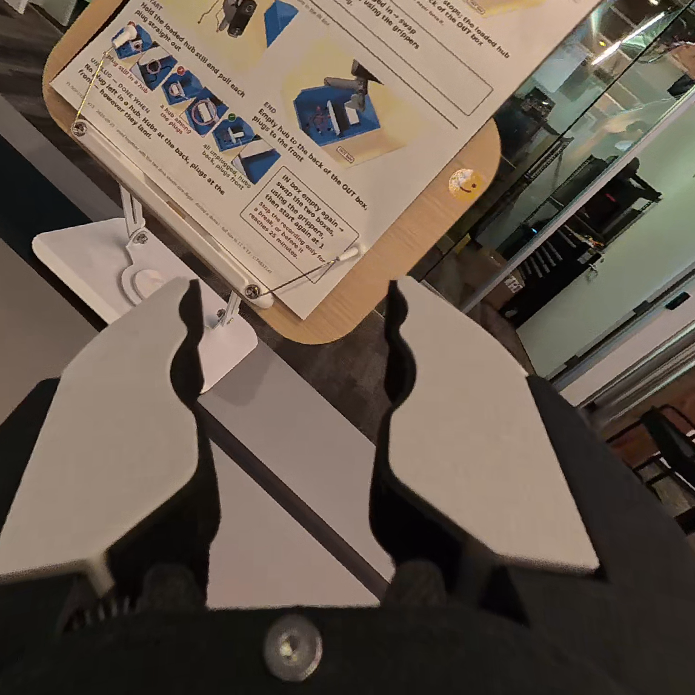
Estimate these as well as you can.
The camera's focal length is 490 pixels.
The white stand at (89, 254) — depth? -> 18.6 inches
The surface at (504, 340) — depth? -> 174.4 inches
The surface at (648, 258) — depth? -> 162.1 inches
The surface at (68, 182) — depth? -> 20.9 inches
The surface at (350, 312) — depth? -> 15.3 inches
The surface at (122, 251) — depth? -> 20.1 inches
